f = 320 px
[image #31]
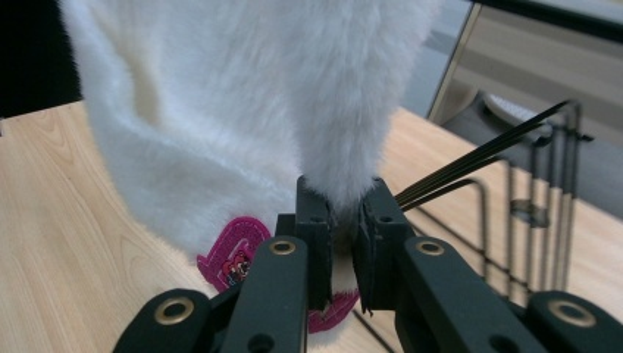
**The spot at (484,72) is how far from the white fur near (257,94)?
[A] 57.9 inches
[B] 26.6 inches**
[A] 57.9 inches

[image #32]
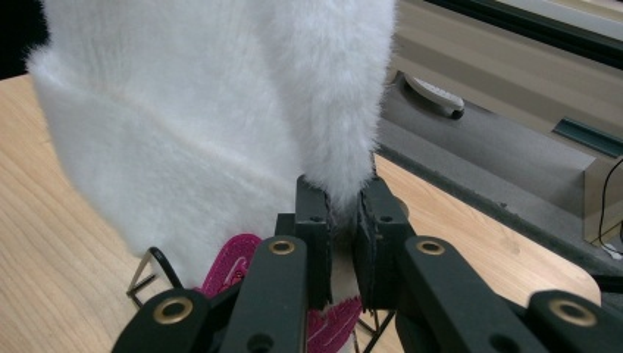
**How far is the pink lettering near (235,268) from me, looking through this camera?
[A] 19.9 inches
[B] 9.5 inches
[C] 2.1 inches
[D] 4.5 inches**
[D] 4.5 inches

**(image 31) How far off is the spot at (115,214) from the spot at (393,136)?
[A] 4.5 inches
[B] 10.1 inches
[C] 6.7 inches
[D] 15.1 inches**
[D] 15.1 inches

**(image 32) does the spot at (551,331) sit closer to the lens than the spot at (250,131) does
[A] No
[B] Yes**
[B] Yes

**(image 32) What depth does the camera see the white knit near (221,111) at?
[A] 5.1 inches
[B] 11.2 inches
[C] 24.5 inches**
[A] 5.1 inches

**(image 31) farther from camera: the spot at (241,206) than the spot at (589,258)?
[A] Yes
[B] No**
[B] No

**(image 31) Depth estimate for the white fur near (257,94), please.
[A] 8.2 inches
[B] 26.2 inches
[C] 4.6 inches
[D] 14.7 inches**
[C] 4.6 inches

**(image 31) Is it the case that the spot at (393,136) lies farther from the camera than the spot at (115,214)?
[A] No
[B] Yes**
[B] Yes

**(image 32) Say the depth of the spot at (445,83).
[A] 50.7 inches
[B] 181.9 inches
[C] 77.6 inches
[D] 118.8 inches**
[A] 50.7 inches

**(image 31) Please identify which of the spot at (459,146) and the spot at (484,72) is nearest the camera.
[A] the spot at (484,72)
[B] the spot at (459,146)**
[B] the spot at (459,146)

